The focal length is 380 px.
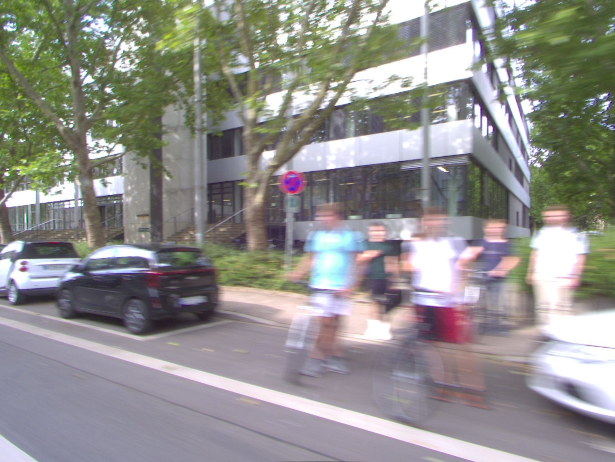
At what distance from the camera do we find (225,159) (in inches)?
1140

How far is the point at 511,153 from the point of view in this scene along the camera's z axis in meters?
35.9

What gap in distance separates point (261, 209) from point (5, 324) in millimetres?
6210

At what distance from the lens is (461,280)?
12.2 ft

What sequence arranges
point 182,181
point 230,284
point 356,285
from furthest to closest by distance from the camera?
1. point 182,181
2. point 230,284
3. point 356,285

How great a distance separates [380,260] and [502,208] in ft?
95.0

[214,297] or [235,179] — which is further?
[235,179]

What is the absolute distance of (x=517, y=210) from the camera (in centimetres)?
4133

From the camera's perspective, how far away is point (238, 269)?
10.8 metres

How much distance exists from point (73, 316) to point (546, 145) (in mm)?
20930

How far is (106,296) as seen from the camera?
6.83m

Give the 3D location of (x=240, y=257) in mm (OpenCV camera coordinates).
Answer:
(-1977, 759, 11248)

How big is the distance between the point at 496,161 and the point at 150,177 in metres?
24.0

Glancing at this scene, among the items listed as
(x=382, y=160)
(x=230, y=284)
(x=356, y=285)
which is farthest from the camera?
(x=382, y=160)

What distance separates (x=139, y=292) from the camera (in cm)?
628

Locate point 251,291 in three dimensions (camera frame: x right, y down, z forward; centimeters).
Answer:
(-146, 153, 993)

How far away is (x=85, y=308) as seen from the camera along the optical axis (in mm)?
7180

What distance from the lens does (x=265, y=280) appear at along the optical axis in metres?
10.0

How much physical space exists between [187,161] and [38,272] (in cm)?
1669

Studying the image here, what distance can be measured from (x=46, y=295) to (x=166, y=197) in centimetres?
1513

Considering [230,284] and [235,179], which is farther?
[235,179]

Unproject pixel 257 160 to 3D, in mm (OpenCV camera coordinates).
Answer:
(-1486, -2001, 11333)

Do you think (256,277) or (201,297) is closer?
(201,297)
